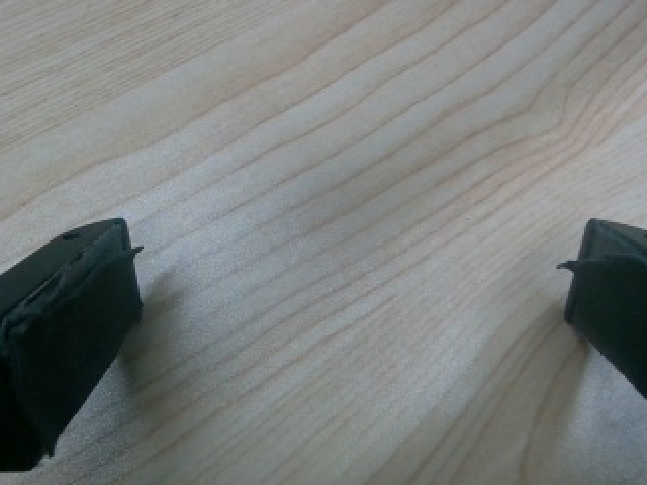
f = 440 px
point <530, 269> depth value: 109 mm
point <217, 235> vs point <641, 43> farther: point <641, 43>
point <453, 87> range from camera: 128 mm
